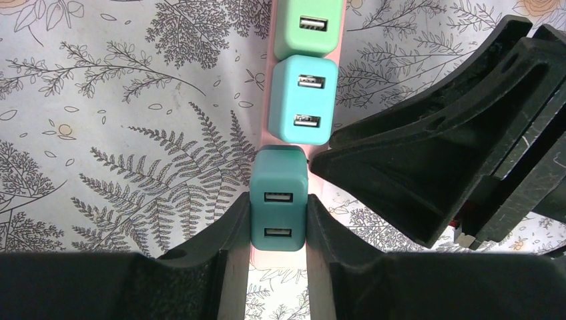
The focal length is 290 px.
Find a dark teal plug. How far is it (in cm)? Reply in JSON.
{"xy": [279, 177], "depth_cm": 12.2}
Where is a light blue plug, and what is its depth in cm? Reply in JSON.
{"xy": [304, 100], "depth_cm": 13.1}
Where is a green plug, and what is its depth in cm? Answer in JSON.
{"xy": [308, 26], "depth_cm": 12.6}
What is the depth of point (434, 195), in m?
0.143
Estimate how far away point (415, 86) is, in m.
0.217
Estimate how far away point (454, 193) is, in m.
0.136
